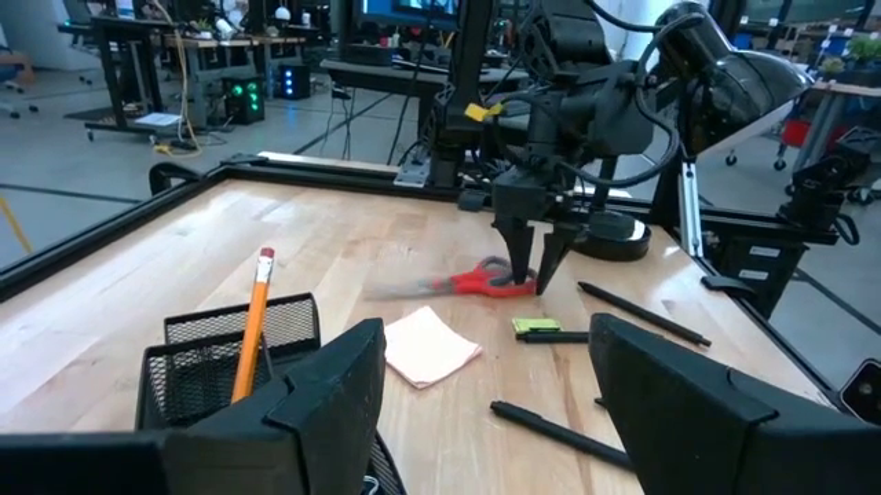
Operator: How far in front of the tool tip does the orange pencil at 251,323 sit along the gripper's pointing direction, ignoring sideways offset, in centimetres? Tell me briefly.
Robot: Approx. 10 centimetres.
Operator: Which side of the fingers is the orange pencil at 251,323 on, and how far over, in centimetres? Tell me briefly.
Robot: From here, 11 centimetres left.
